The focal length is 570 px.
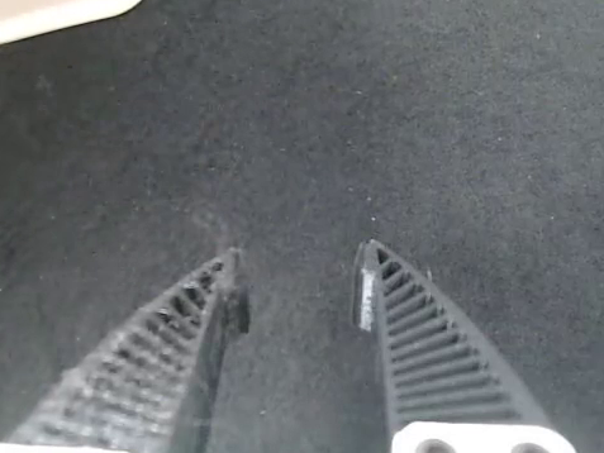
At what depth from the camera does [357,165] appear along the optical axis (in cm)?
18.9

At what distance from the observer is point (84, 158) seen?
7.51 inches

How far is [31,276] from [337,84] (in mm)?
118

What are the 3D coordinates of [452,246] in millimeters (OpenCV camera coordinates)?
(47, 6, 181)

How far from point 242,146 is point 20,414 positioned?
0.104 metres

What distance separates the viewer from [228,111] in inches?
7.70

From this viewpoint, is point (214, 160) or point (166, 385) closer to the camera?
point (166, 385)

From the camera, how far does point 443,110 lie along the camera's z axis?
19.5cm

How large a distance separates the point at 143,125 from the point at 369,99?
0.256ft

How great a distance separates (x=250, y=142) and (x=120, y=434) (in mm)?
125

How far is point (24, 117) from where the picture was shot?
19.6 centimetres

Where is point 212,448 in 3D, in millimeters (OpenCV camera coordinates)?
(-25, 62, 164)

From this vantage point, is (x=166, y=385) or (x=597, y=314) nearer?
(x=166, y=385)

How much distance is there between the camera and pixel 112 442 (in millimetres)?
80

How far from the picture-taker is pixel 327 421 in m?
0.167

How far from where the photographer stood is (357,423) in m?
0.167

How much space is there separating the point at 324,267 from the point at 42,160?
0.331 feet

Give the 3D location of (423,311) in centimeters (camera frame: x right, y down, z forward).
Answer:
(2.4, 1.7, 11.8)

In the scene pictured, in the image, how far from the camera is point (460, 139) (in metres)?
0.192

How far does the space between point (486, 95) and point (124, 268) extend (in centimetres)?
13.3

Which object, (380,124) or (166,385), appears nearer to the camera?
(166,385)
